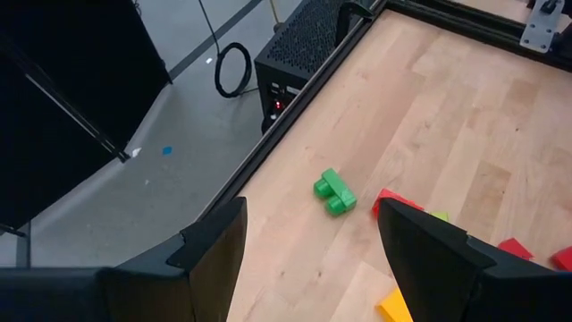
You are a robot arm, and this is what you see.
Q: In this photo, which way must the yellow block seen at (391,308) travel vertically to reach the green curved block seen at (331,188): up or down?
A: Up
Q: what side of the gripper is the green curved block seen at (331,188) on, horizontally speaking, in this image?
A: Right
Q: Moving left or right — which one takes the gripper toward the yellow block seen at (391,308)?
A: Right
